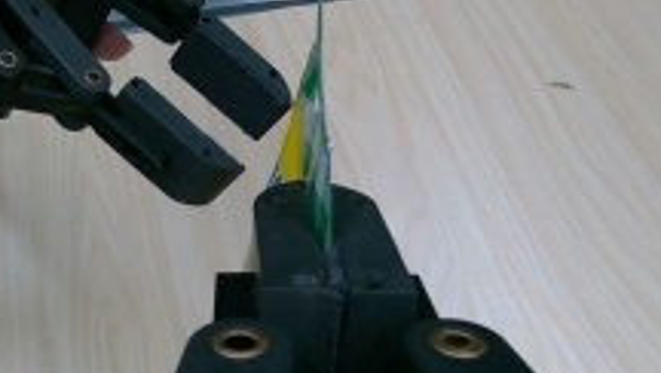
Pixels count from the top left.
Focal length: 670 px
closer one? the spot at (209, 264) / the spot at (316, 334)
Answer:
The spot at (316, 334).
Find the distance between the spot at (604, 59) and the camera.
Answer:
Roughly 476 mm.
What's the range from the camera to the spot at (417, 142)?
Answer:
Roughly 419 mm.
How far apart, point to point, are the spot at (417, 142) and the spot at (316, 334)?
Answer:
Roughly 344 mm.
